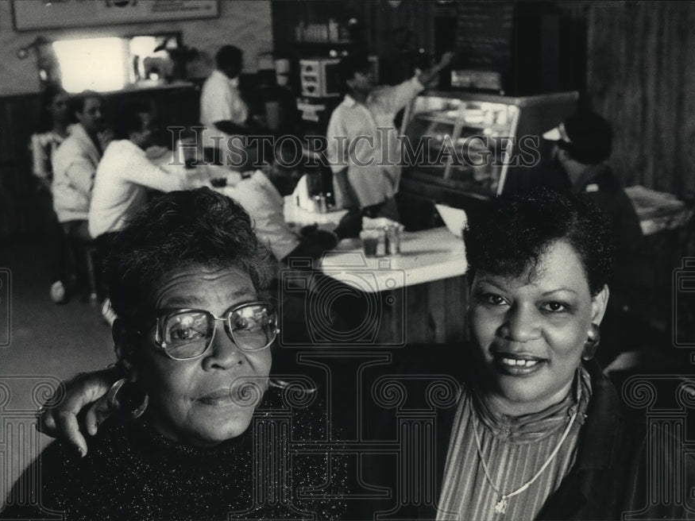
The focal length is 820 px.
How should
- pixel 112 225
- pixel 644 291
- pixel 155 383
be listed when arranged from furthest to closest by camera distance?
pixel 112 225 > pixel 644 291 > pixel 155 383

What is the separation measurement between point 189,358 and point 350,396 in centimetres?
69

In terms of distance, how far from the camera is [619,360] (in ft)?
10.5

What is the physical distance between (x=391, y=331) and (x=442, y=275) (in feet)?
1.29

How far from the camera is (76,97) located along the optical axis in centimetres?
667

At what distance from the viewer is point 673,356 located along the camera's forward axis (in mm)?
4477

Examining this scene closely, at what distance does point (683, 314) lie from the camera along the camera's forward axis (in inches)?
175

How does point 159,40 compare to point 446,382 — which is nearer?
point 446,382

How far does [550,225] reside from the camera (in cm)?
181

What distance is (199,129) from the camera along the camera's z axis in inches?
316

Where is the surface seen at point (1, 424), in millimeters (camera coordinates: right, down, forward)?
(-1812, 860, 4289)

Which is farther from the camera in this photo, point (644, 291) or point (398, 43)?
point (398, 43)

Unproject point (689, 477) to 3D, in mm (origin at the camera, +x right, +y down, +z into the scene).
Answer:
(689, 437, 1653)

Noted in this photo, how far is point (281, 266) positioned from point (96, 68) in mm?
4858

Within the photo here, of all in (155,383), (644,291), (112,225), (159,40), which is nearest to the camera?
(155,383)

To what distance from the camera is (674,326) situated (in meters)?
4.33

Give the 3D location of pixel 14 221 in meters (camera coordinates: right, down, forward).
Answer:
(-3.14, -0.37, 7.72)

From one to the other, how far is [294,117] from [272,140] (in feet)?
4.14

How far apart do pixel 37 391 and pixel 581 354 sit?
2864mm

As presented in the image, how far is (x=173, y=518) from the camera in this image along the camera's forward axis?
1715 millimetres

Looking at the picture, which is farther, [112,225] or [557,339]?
[112,225]

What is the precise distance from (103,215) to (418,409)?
3.50 m

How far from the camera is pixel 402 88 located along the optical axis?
603cm
